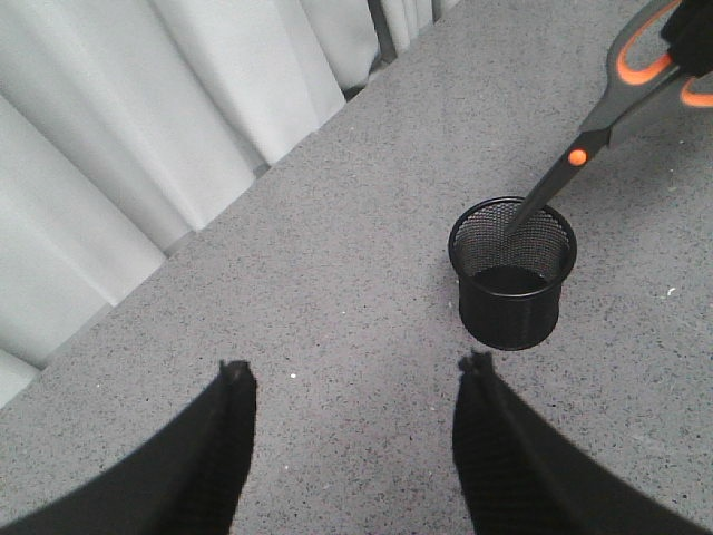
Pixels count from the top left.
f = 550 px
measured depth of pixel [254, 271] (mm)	551
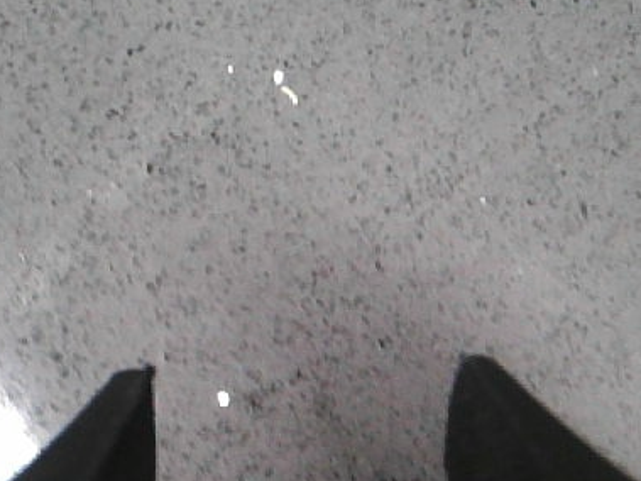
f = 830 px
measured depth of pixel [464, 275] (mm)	288
